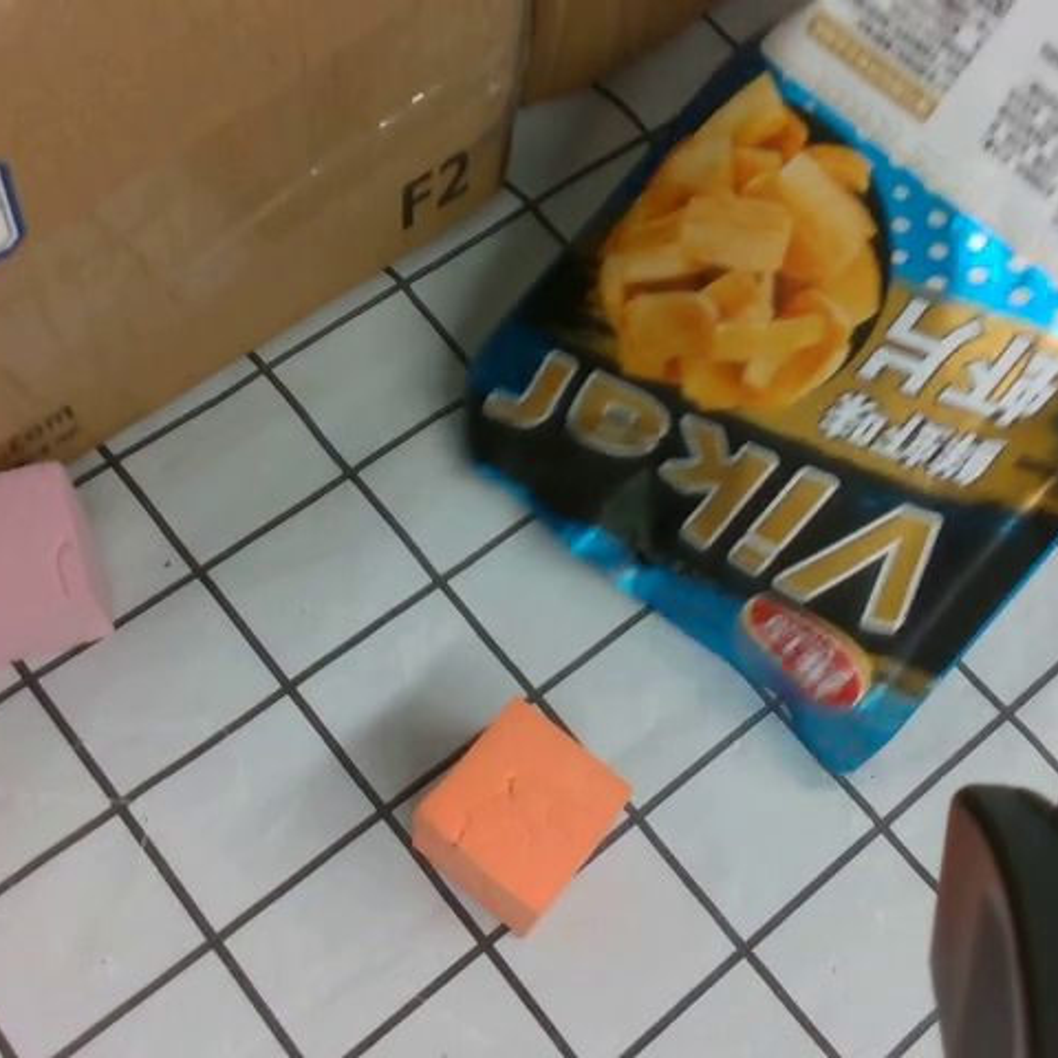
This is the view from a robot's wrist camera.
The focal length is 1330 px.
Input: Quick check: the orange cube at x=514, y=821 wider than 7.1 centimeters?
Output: No.
